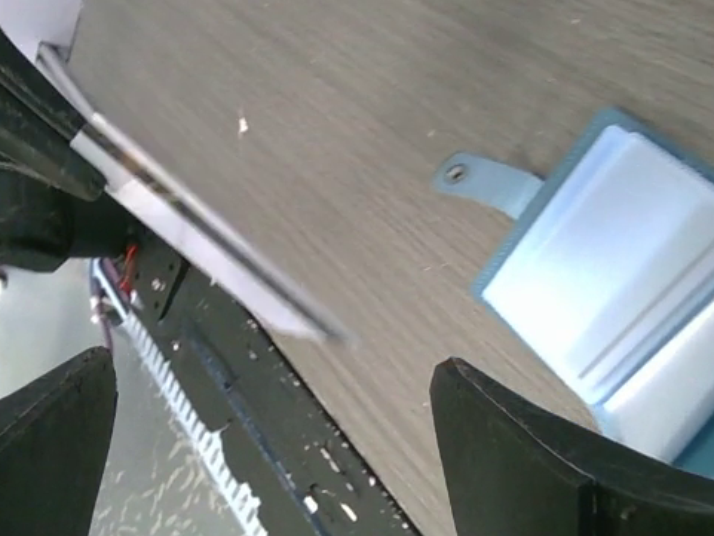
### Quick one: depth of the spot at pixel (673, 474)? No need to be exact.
Its depth is about 3 inches.

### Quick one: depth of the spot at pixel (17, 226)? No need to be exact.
Its depth is about 18 inches.

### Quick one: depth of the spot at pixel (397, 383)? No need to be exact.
Its depth is about 14 inches.

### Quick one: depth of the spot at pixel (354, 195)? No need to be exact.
Its depth is about 15 inches.

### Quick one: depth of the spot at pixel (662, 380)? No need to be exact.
Its depth is about 10 inches.

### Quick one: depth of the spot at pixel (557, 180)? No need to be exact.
Its depth is about 11 inches.

